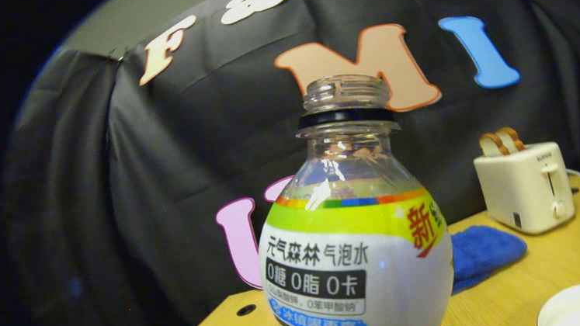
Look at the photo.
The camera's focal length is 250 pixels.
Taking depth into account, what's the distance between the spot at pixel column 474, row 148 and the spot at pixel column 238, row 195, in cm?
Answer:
62
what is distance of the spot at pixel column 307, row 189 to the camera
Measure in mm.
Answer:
66
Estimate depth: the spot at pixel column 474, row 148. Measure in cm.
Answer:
48
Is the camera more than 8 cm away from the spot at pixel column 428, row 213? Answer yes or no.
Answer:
no
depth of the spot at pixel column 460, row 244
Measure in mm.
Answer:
295
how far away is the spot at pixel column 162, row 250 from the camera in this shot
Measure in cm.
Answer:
67
